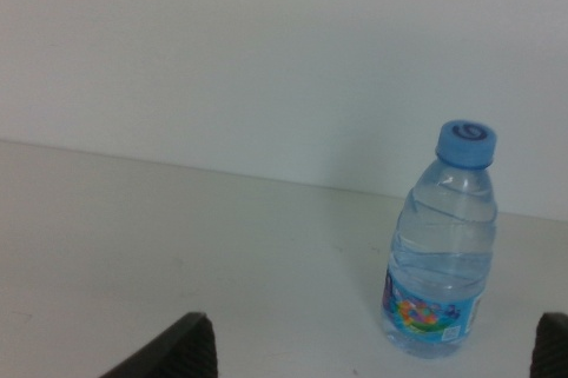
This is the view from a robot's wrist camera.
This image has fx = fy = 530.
<question>Which of the bottle at [444, 236] or the blue cap at [464, 148] would a wiper moving downward from the image's top border reach sooner?</question>
<answer>the blue cap</answer>
<question>If a list named the bottle at [444, 236] as the bulky one and the blue cap at [464, 148] as the compact one, would the list contain an error?</question>
<answer>no</answer>
<question>When packing a bag, which of the bottle at [444, 236] or the blue cap at [464, 148] is the less bulky item to fit in?</question>
<answer>the blue cap</answer>
<question>Rotate this image 180 degrees: would the bottle at [444, 236] then appear higher than the blue cap at [464, 148]?</question>
<answer>yes</answer>
